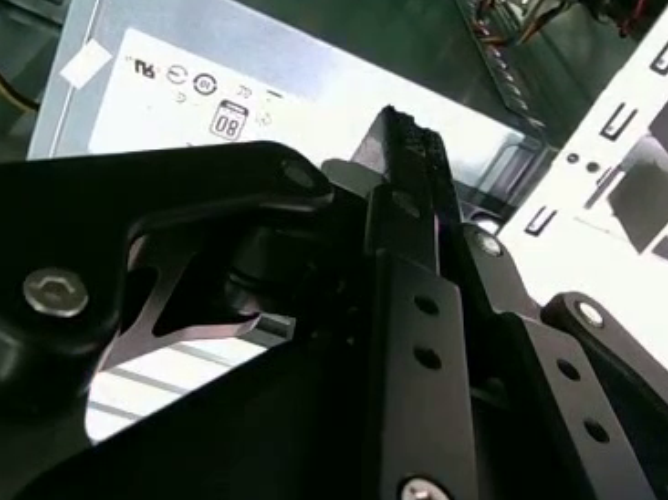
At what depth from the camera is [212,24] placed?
0.19 meters

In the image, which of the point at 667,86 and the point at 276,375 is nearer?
the point at 276,375

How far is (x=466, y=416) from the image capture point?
76mm

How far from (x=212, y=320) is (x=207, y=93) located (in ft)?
0.36

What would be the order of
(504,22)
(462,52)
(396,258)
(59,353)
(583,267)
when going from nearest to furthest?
1. (59,353)
2. (396,258)
3. (462,52)
4. (504,22)
5. (583,267)

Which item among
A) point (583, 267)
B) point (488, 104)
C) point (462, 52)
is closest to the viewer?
point (488, 104)

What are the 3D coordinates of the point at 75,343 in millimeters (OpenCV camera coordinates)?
(-25, 9, 70)

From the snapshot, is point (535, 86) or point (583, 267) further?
point (583, 267)

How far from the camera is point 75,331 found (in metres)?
0.07

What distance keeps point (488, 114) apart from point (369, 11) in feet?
0.19

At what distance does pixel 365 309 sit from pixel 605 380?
40mm

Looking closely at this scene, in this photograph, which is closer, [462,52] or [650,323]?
[462,52]

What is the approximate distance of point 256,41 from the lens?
196mm

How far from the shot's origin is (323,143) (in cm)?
21.5

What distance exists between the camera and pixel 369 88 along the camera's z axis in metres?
0.20

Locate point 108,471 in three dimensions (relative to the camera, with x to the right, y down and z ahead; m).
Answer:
(-0.020, 0.020, 0.065)

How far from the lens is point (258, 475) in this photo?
7.2cm

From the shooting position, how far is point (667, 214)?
0.37 m

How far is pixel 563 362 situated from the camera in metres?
0.09

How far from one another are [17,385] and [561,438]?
5.6 centimetres

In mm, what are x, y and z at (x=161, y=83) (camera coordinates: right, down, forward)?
(-49, -48, 203)

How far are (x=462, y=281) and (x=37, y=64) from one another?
0.26 m

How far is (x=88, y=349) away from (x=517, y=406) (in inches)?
2.02
